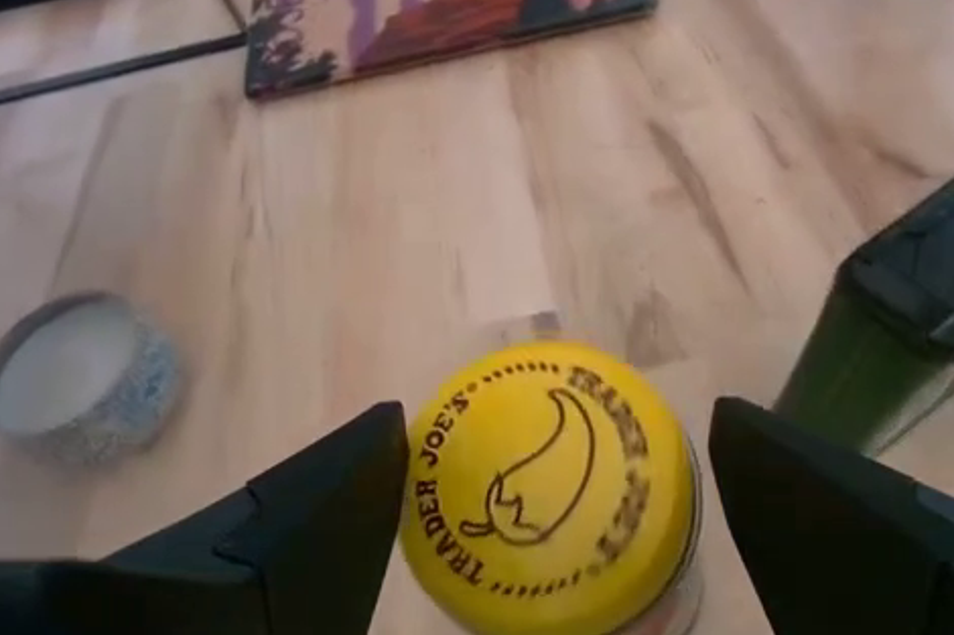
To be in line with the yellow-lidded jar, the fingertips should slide 0.4 cm to the left.
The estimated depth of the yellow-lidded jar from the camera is 9.7 cm.
